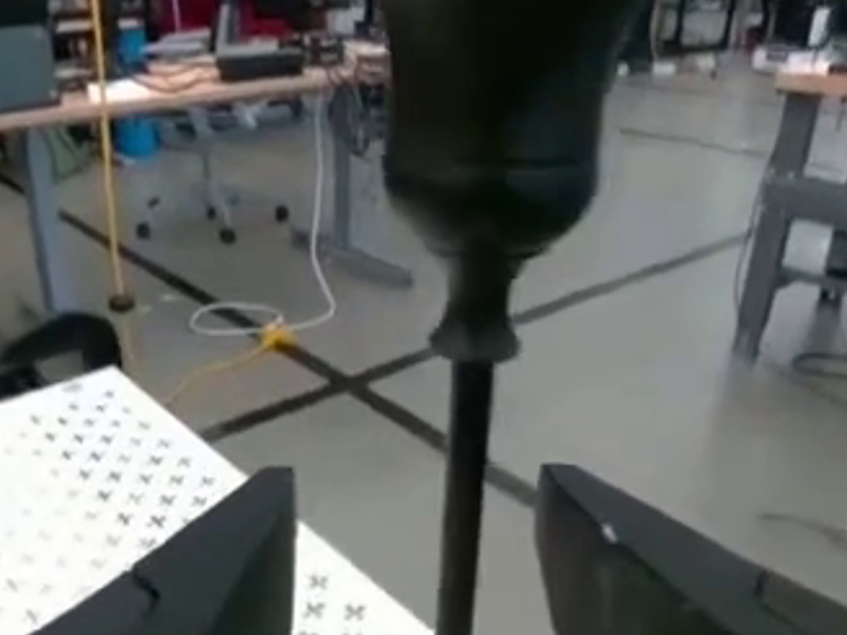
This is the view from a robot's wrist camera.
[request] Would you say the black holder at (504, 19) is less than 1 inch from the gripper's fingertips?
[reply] no
